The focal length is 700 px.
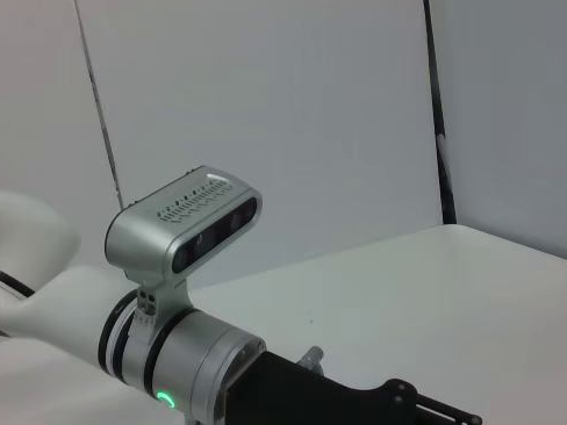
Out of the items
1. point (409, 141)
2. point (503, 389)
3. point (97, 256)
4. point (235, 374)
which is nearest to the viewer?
point (235, 374)

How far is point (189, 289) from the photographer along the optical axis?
2.739 feet

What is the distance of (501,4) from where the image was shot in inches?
29.38

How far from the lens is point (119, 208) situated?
31.24 inches

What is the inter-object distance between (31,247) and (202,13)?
1.303 ft

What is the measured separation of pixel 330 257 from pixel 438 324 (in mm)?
256

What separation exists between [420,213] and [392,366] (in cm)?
38.0

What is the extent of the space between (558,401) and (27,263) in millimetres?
371

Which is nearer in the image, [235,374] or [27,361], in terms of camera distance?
[235,374]

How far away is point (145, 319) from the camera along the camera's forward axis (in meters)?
0.40

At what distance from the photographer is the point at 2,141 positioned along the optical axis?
0.74 metres

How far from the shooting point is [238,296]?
0.79 meters

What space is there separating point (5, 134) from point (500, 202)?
563 mm

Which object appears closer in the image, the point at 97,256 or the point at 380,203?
the point at 97,256

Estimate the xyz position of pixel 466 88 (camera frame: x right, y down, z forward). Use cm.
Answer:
(21.8, -14.8, 84.6)

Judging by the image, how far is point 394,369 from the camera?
568 millimetres

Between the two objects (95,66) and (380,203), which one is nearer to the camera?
(95,66)

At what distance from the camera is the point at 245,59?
31.41 inches

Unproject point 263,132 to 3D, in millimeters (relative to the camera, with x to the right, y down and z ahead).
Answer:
(-24, -94, 824)

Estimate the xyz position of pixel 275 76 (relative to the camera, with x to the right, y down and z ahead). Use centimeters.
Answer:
(-0.9, -15.8, 81.4)

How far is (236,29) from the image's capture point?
2.579 ft

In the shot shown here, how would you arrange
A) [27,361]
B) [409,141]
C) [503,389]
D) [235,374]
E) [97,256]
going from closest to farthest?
1. [235,374]
2. [503,389]
3. [27,361]
4. [97,256]
5. [409,141]

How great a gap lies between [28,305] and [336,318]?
32.7cm
